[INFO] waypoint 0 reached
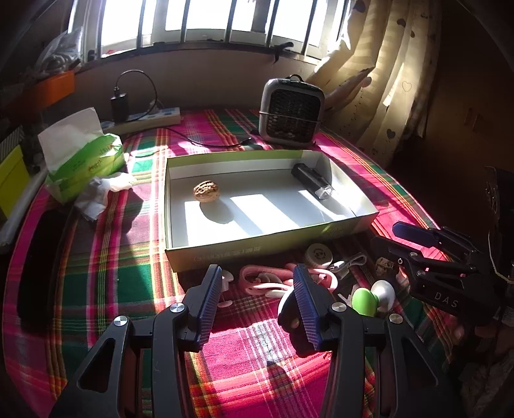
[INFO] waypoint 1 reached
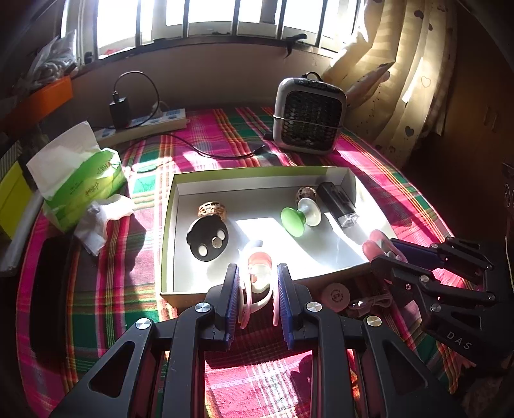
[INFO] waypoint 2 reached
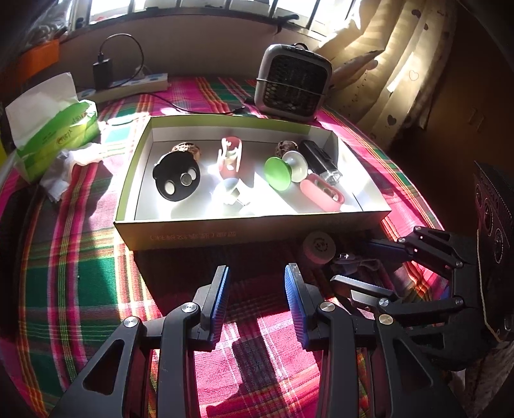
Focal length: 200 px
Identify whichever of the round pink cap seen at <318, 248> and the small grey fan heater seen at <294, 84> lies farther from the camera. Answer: The small grey fan heater
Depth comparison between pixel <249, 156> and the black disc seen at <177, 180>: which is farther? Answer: Pixel <249, 156>
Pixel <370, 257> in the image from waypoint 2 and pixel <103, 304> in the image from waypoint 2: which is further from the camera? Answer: Pixel <370, 257> in the image from waypoint 2
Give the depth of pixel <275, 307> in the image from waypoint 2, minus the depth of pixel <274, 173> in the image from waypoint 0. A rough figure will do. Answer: -163 millimetres
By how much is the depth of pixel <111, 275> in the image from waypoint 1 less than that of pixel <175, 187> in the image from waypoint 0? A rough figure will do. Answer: 79 millimetres
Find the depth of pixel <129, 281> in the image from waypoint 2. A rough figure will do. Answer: 113 millimetres
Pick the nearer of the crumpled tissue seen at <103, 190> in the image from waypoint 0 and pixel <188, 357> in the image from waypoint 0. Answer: Pixel <188, 357> in the image from waypoint 0
